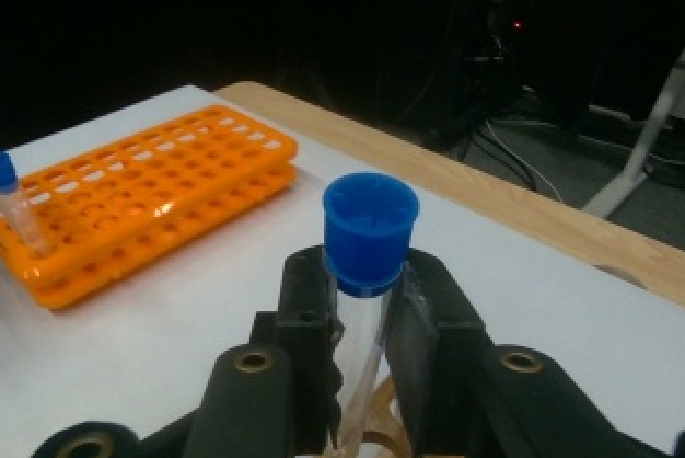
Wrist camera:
[request] So how long's the orange rack? A rough figure will do.
[reply] The true length of the orange rack, not its pixel size, is 9 inches.
